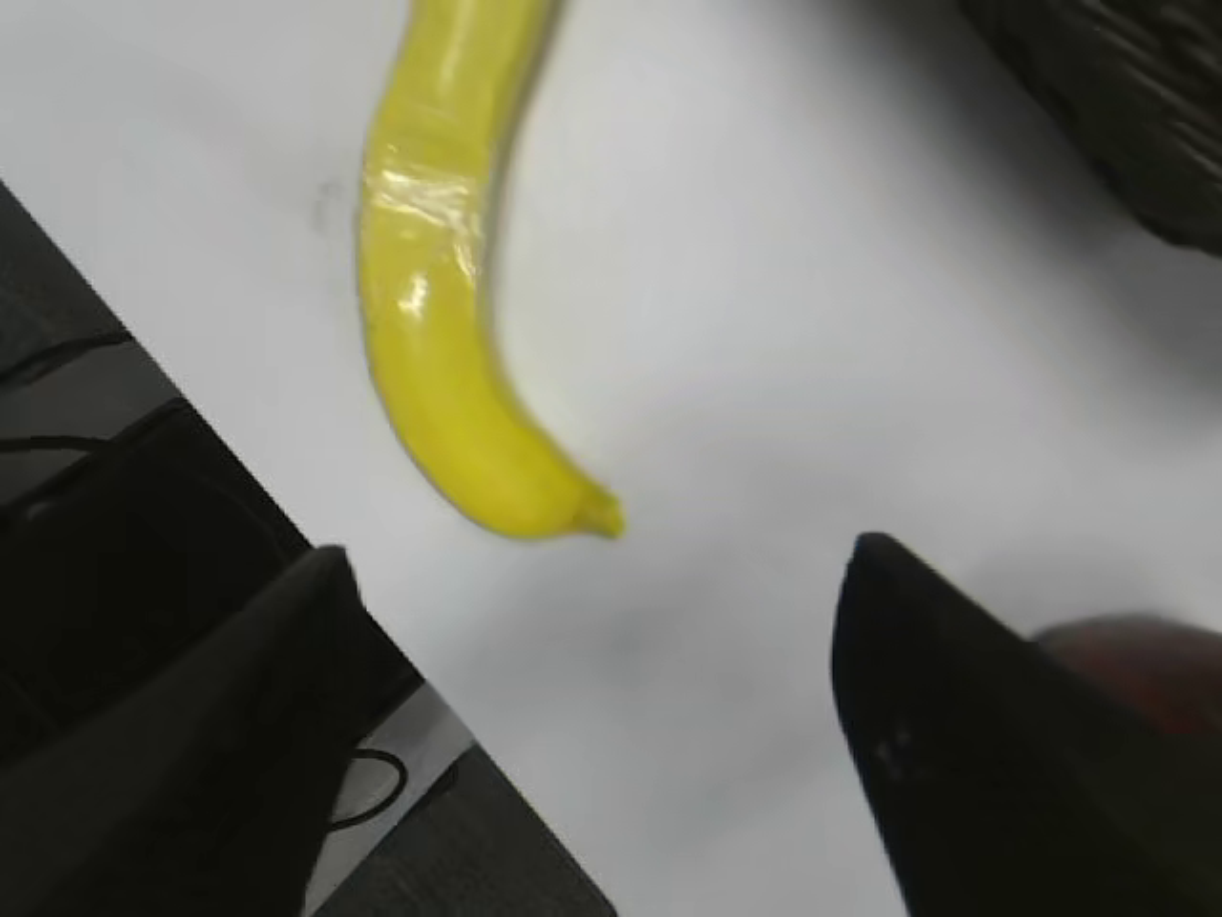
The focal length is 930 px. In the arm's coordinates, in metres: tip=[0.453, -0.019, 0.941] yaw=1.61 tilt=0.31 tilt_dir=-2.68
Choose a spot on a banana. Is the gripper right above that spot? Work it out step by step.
Banana: at (440, 325)
Spot straight below the gripper: (667, 433)
Offset right in the image ~ -0.063 m
Offset up in the image ~ 0.032 m
Image right, in the arm's axes = (cos(yaw), sin(yaw)) = (cos(1.61), sin(1.61)) = (-0.039, 0.999)
Image up, in the arm's axes = (-sin(yaw), cos(yaw)) = (-0.999, -0.039)
Move = offset right * image right + offset up * image up = -0.063 * (-0.039, 0.999) + 0.032 * (-0.999, -0.039) = (-0.030, -0.064) m
Target = tip + move = (0.453, -0.019) + (-0.030, -0.064) = (0.423, -0.083) m
Distance to move = sqrt((-0.030)**2 + (-0.064)**2) = 0.071 m
Lined up (within 0.02 m)? 0.071 >= 0.02, so no
